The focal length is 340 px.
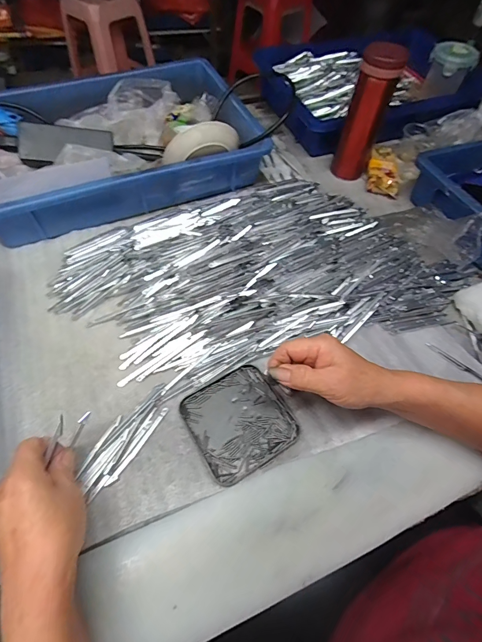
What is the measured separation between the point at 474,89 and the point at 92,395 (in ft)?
2.57

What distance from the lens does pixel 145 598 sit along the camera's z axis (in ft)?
0.90

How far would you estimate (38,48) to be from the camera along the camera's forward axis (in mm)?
1762

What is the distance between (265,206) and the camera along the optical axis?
508 millimetres

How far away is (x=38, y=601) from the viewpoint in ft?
0.69

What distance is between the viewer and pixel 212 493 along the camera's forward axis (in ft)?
1.07

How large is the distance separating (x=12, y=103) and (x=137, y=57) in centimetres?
160.8

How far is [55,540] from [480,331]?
0.48 m

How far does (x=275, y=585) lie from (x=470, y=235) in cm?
47.3

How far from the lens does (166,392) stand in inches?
15.00

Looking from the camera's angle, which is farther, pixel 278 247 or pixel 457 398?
pixel 278 247

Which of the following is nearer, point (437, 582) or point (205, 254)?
point (437, 582)

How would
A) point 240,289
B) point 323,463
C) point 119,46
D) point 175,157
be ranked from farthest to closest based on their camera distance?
point 119,46
point 175,157
point 240,289
point 323,463

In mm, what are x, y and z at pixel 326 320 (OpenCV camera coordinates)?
(103, 0, 415)

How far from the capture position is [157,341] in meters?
0.40

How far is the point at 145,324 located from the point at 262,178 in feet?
1.16

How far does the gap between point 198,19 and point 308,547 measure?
86.93 inches

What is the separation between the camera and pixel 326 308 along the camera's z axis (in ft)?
1.41

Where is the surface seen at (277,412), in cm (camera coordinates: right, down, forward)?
(3.9, 9.9, 37.1)

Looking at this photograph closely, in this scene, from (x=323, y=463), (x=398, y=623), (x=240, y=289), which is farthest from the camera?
(x=240, y=289)

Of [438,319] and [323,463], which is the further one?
[438,319]

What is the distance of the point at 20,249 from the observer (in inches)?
18.88

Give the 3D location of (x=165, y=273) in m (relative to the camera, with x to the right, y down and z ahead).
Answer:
(-0.095, -0.060, 0.433)
